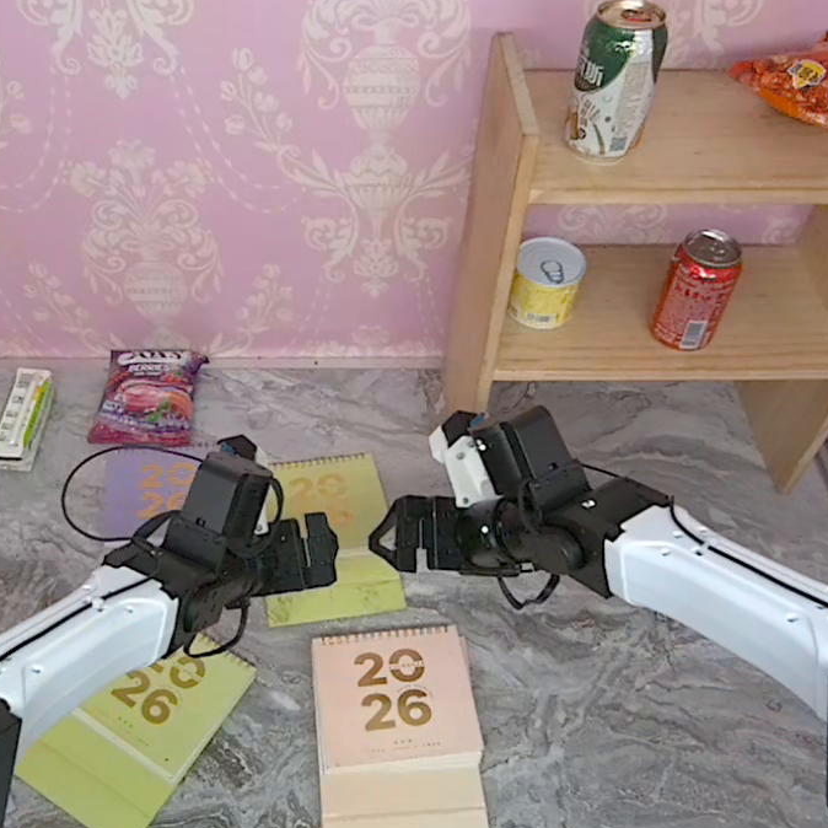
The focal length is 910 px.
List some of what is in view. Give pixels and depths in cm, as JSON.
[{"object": "green white gum box", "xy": [17, 434], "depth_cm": 109.5}]
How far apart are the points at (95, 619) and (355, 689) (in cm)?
38.4
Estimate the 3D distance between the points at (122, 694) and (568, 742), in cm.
44.7
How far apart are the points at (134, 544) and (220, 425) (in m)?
0.50
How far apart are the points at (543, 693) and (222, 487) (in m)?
0.44
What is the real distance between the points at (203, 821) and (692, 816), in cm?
46.0
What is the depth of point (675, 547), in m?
0.60
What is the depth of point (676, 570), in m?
0.59
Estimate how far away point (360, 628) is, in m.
0.99
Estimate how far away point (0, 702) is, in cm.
48.3
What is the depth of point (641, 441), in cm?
114.8
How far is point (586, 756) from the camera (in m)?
0.90
